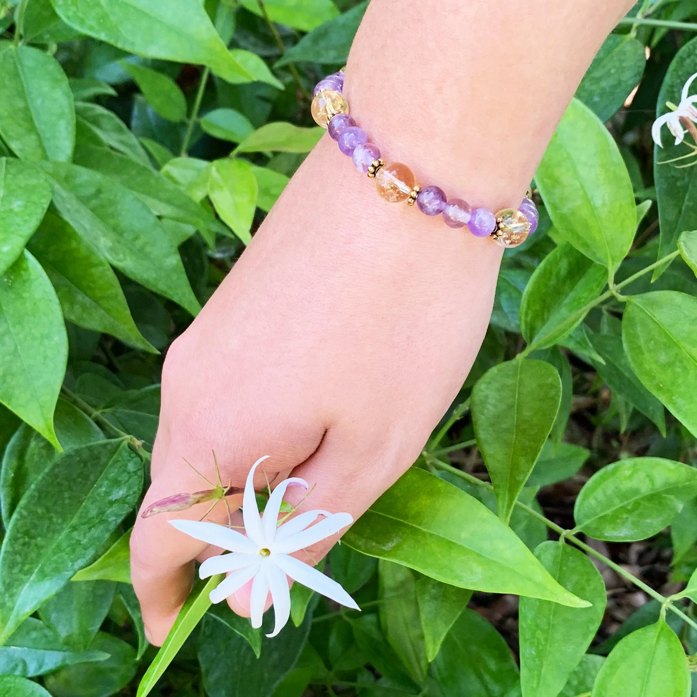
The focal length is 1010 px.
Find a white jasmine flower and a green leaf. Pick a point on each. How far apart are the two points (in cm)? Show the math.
White jasmine flower: pixel (268, 552), depth: about 25.1 cm
Green leaf: pixel (451, 540), depth: about 26.3 cm
Offset across the image: about 4.7 cm
Depth offset = 26.3 - 25.1 = 1.2 cm
Total distance = sqrt(offset across the image^2 + depth offset^2) = sqrt(4.7^2 + 1.2^2) = 4.9 cm
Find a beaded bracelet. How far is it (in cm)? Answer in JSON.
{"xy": [403, 177], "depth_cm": 24.1}
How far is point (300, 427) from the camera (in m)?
0.248
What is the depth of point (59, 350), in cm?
27.1
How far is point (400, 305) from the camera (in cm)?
24.9
